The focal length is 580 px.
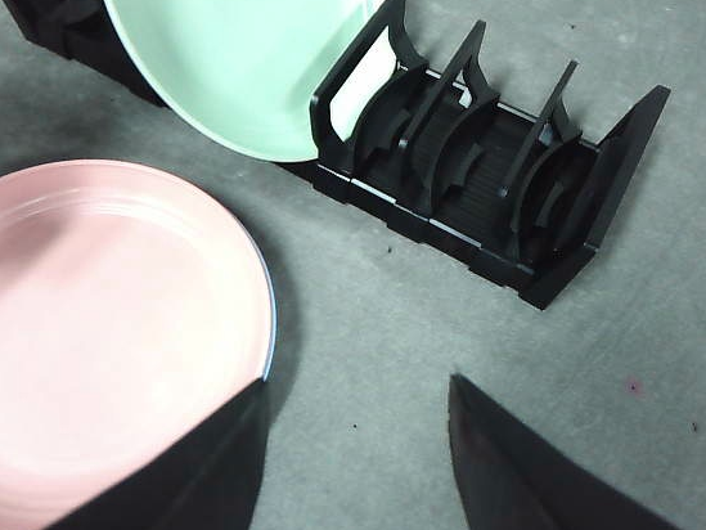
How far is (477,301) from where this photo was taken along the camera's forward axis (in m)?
0.346

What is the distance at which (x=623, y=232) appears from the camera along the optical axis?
0.369 meters

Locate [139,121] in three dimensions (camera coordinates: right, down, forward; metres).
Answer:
(-0.143, -0.096, 0.390)

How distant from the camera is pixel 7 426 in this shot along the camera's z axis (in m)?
0.298

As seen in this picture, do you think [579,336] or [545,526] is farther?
[579,336]

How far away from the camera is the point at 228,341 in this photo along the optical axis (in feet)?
1.052

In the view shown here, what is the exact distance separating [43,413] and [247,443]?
24.9 centimetres

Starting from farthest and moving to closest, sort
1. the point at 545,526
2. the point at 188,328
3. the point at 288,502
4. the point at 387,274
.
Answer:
the point at 387,274 > the point at 188,328 > the point at 288,502 > the point at 545,526

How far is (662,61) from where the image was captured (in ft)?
1.415

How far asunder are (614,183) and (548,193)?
0.236 ft

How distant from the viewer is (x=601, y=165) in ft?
1.067

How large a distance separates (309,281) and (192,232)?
0.244ft

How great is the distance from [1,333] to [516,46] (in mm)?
388

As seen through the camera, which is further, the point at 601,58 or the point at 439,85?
the point at 601,58

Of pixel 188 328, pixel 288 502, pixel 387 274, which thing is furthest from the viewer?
pixel 387 274

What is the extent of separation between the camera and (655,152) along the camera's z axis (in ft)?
1.301

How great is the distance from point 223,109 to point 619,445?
286 millimetres

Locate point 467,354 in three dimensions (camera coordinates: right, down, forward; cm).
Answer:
(6.6, 5.1, 33.2)

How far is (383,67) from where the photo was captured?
39.0cm

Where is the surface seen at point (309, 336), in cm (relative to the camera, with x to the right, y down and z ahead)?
(-2.5, 4.1, 33.4)

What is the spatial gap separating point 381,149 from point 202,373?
17.6 centimetres

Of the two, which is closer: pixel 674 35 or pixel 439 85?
pixel 439 85

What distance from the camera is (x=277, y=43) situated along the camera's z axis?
362mm
